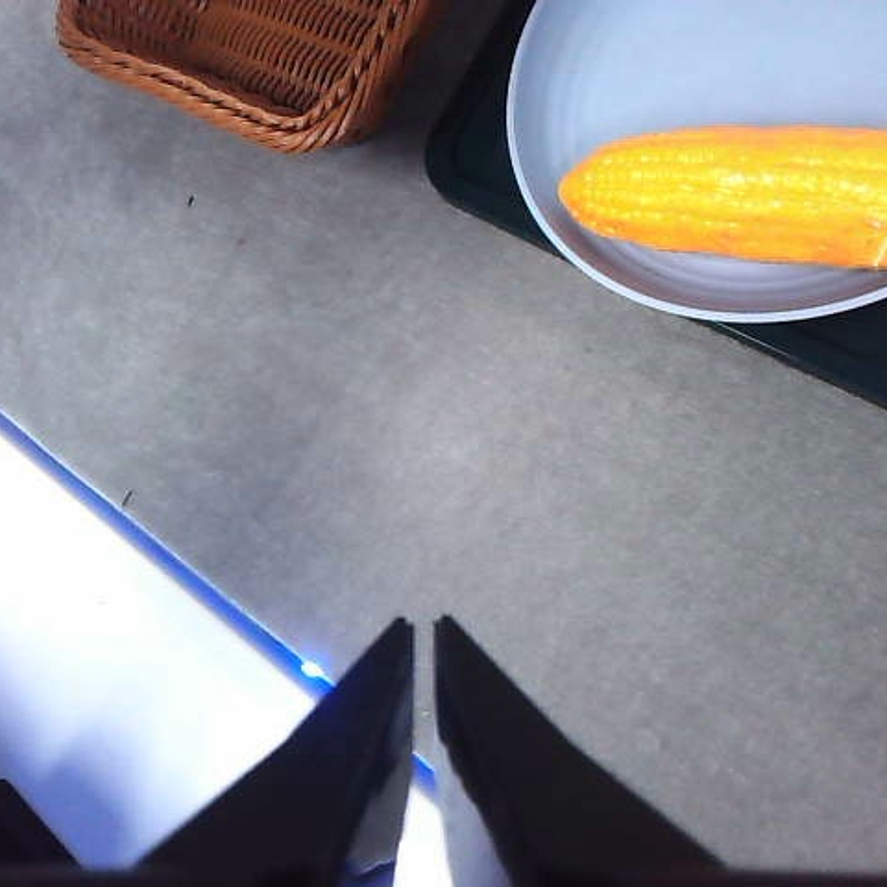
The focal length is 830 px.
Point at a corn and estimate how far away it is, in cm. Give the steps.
Location: (830, 194)
Opposite edges: (764, 259), (771, 128)
Span in the image = √((771 − 764)² + (259 − 128)²) = 131 px
Real span ≈ 4.5 cm
Distance = focal length × real span ÷ span in the image = 830 × 4.5 ÷ 131 = 28.5 cm
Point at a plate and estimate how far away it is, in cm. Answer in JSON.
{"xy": [603, 69], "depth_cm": 35.8}
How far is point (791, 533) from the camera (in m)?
0.299
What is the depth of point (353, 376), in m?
0.382
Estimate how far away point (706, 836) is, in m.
0.290
